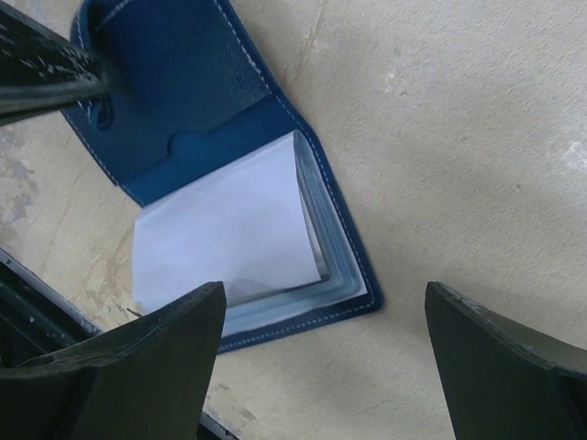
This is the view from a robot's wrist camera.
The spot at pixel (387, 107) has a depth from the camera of 15.2 cm.
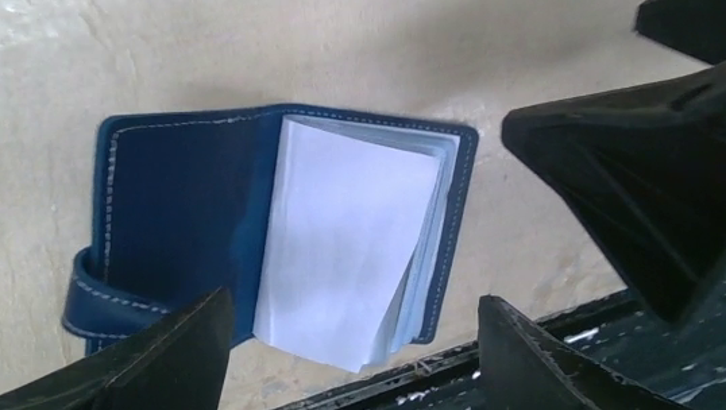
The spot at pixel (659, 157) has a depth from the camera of 13.5 cm.
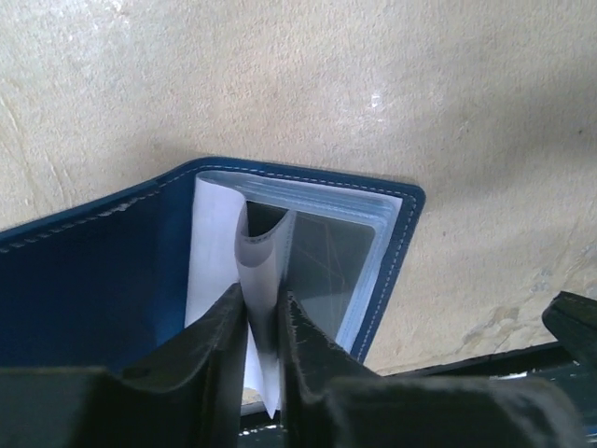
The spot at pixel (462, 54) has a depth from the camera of 12.4 cm.
